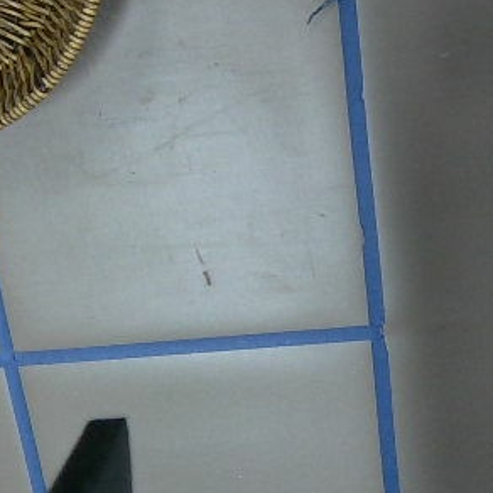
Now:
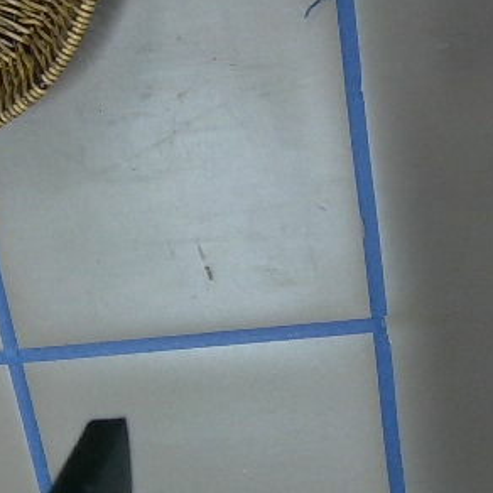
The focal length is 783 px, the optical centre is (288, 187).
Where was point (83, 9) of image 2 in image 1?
[85, 12]
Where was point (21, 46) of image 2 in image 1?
[21, 48]
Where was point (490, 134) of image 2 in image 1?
[490, 143]
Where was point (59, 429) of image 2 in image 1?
[56, 433]
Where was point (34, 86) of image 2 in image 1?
[35, 89]
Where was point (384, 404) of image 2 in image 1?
[380, 411]
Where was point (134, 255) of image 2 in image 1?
[132, 260]
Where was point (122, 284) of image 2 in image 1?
[120, 288]
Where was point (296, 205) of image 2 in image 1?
[295, 211]
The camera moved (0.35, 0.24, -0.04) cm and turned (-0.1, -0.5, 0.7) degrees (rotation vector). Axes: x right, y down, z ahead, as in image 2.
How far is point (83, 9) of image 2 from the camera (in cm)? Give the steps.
Same point in image 1: (85, 12)
Lens distortion: small
With the camera's turn undone = (85, 12) rotated by (0.1, 0.5, -0.7) degrees = (90, 13)
Parallax in x = 90 - 83 = 7 px, too small to triangulate
Depth ≈ 40.7 cm
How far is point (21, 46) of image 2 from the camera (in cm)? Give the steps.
Same point in image 1: (21, 48)
Lens distortion: small
With the camera's turn undone = (21, 48) rotated by (0.1, 0.5, -0.7) degrees = (27, 50)
Parallax in x = 27 - 21 = 6 px, too small to triangulate
Depth ≈ 43.8 cm
